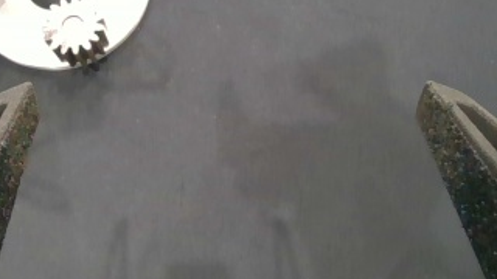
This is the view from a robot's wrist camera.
From the middle of the image, which direction, right or left, should a sideways sweep go so that it reaches the border having never met the gear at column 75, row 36? -> Right
Which way should the gear slide to reach the nearer side edge of the photo, left or right? -> Left
